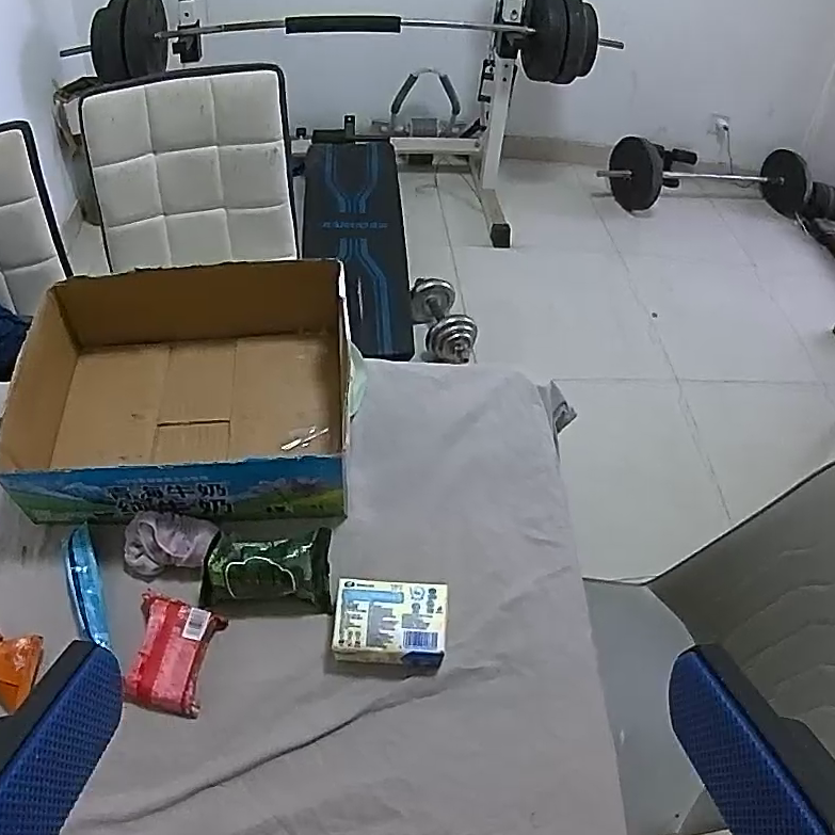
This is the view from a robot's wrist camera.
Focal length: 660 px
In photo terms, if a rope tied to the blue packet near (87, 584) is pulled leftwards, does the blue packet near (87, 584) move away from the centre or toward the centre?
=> away from the centre
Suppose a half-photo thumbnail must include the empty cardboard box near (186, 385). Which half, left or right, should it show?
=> left
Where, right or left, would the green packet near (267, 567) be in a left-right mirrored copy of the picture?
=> right
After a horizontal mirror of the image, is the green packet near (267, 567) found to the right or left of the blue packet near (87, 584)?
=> left
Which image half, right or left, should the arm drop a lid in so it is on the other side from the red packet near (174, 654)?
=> right
